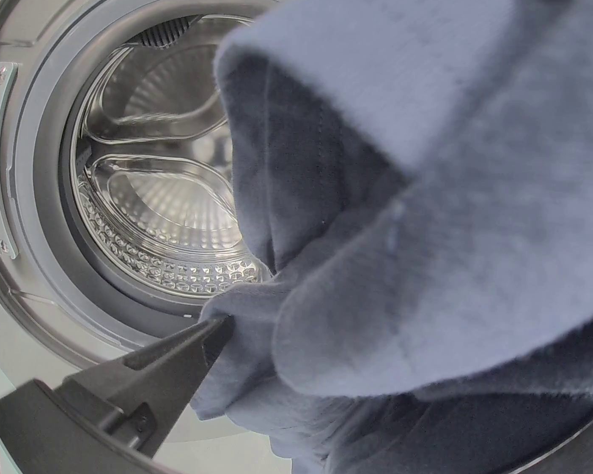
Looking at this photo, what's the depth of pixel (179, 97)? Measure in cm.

Depth: 30.8 cm.

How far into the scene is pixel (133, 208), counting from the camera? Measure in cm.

Depth: 37.2 cm.

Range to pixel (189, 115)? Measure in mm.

Roughly 328 mm from the viewpoint.

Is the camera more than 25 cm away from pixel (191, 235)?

Yes.

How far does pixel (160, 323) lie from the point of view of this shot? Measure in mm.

Depth: 205 mm.

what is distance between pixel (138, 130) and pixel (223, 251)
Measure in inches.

Approximately 11.5 in.

